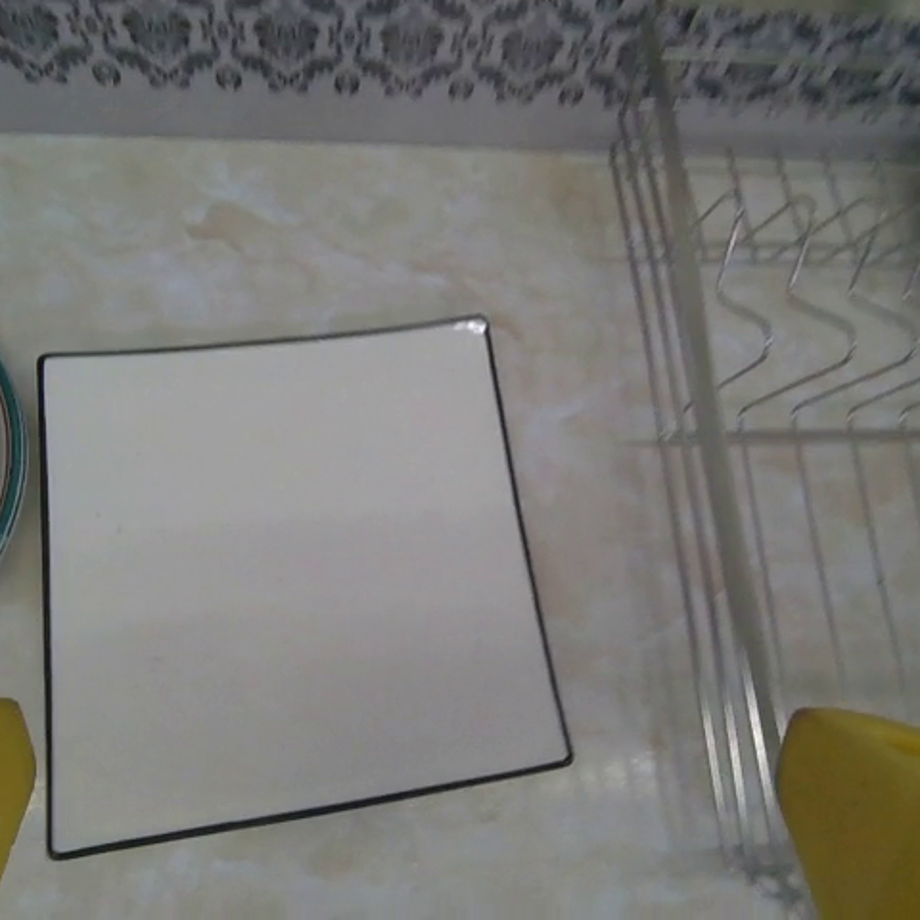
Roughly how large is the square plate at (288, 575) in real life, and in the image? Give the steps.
Real size ≈ 22.2 cm
Edges: (47, 608), (520, 524)
Size in the image = √((520 - 47)² + (608 - 524)²) = 480 px
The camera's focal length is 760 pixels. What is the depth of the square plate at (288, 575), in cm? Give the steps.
Distance = focal length · real size / size in the image = 760 · 22.2 / 480 = 35.1 cm
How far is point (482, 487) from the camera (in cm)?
37.5
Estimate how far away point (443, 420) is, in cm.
38.2
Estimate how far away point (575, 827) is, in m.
0.334
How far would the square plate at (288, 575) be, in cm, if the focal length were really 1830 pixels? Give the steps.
Distance = focal length · real size / size in the image = 1830 · 22.2 / 480 = 84.6 cm
